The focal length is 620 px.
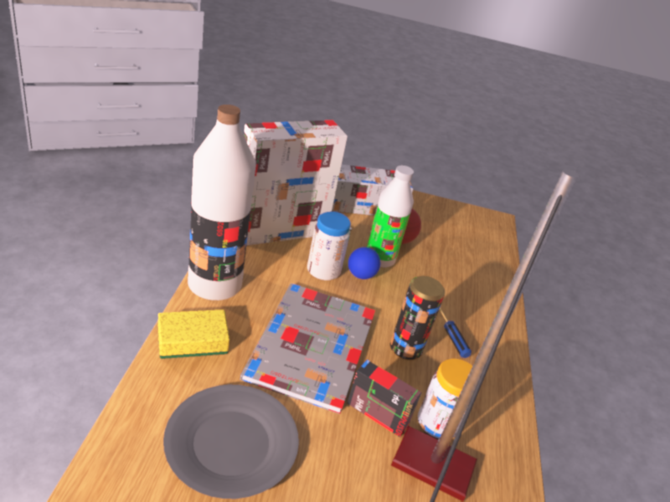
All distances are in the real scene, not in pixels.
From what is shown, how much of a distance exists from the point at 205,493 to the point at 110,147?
2292 millimetres

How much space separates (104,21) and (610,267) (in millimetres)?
2273

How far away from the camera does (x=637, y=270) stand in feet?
8.833

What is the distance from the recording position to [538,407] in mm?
1959

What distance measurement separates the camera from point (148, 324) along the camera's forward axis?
1.942m

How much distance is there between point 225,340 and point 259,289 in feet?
0.529

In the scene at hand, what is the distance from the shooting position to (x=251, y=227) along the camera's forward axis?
1.095m

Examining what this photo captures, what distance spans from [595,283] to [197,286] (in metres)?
2.043

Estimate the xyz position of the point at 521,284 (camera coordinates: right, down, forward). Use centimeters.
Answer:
(17.2, 3.1, 57.3)

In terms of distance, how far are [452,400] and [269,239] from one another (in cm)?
47.8

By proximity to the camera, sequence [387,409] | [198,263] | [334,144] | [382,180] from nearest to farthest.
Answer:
[387,409] < [198,263] < [334,144] < [382,180]

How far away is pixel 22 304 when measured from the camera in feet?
6.271

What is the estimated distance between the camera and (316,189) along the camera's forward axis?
1.104 metres

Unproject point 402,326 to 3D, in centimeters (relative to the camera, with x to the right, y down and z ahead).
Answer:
(10.1, 11.4, 92.9)

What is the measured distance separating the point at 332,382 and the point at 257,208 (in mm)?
349

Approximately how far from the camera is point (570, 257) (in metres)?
2.681

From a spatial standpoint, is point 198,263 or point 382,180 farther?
point 382,180

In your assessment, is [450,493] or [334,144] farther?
[334,144]

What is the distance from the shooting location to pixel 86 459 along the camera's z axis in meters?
0.737

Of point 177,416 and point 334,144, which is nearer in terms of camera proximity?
point 177,416

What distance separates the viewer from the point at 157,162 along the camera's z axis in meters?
2.691

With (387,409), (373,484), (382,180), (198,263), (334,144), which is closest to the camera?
(373,484)

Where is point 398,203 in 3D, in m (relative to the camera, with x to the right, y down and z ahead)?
(0.108, -0.081, 1.057)
